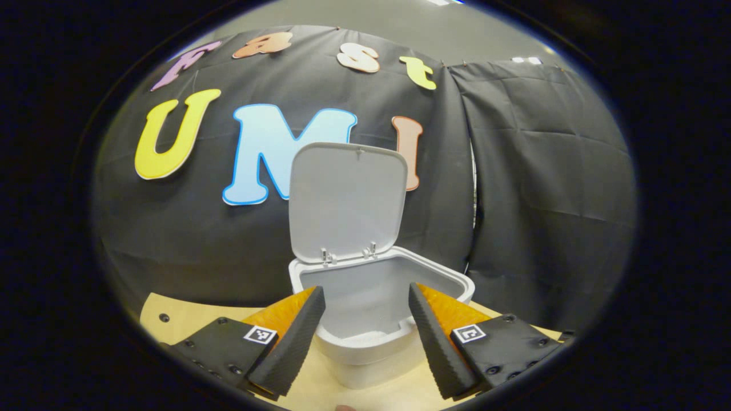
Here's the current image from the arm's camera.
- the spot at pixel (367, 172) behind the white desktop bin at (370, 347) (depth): 193 millimeters
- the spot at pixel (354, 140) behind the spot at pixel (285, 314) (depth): 468 millimeters
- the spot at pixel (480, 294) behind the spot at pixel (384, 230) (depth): 319 millimeters
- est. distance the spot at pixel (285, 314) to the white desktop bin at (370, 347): 87 millimeters
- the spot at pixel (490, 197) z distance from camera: 712 millimeters
